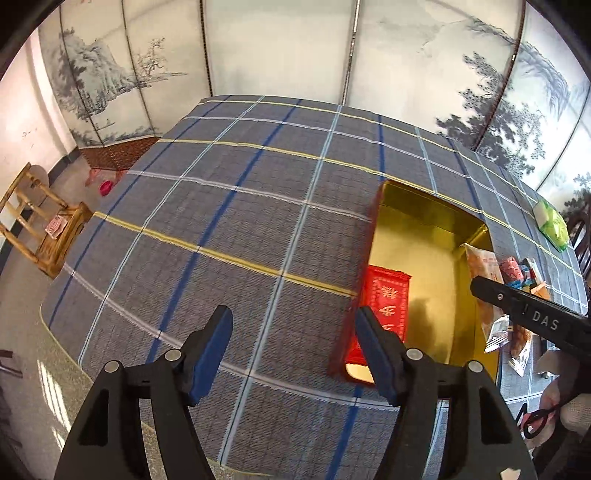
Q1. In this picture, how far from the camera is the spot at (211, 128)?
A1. approximately 41.2 cm

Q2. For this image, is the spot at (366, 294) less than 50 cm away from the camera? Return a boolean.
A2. true

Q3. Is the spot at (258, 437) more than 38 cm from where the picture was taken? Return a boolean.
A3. false

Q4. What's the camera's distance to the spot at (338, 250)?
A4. approximately 26.0 cm

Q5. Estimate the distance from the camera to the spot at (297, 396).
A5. approximately 17.7 cm

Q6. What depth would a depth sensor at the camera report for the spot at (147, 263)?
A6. approximately 24.0 cm

